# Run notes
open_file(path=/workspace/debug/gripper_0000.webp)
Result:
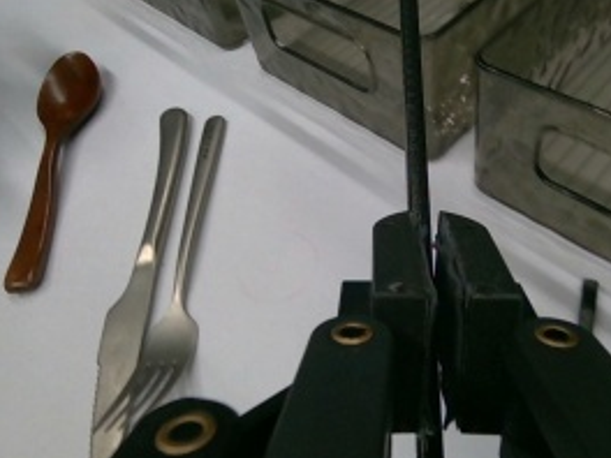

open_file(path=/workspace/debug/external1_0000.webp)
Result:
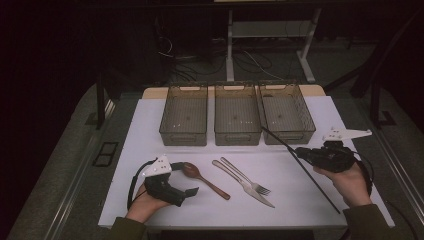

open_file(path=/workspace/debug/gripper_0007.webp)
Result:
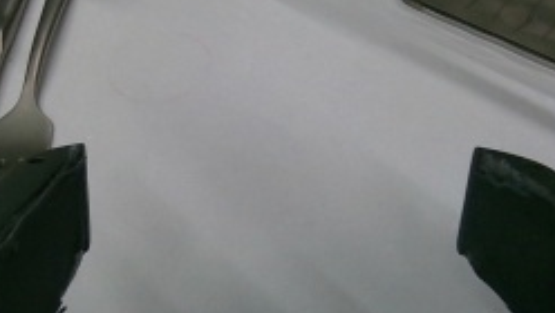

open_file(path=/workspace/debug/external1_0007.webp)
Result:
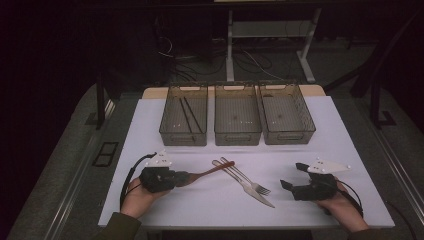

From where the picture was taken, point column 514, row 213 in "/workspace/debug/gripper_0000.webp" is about 22.9 cm away.
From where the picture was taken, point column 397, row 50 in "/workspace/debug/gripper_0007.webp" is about 18.6 cm away.
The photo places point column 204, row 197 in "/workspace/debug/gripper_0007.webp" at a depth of 14.4 cm.
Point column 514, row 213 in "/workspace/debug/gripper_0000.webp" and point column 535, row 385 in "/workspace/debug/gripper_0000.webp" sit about 18.6 cm from each other.
